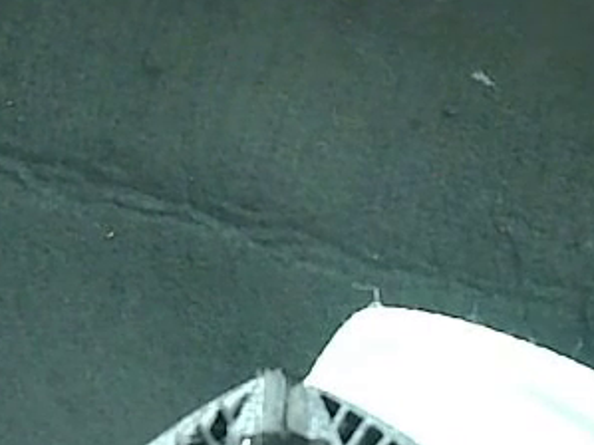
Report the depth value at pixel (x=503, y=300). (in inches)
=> 12.5
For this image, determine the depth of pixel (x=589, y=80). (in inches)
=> 12.7
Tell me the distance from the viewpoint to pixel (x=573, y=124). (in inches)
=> 12.6
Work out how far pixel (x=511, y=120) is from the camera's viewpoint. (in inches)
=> 13.0
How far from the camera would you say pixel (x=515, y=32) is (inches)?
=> 13.3
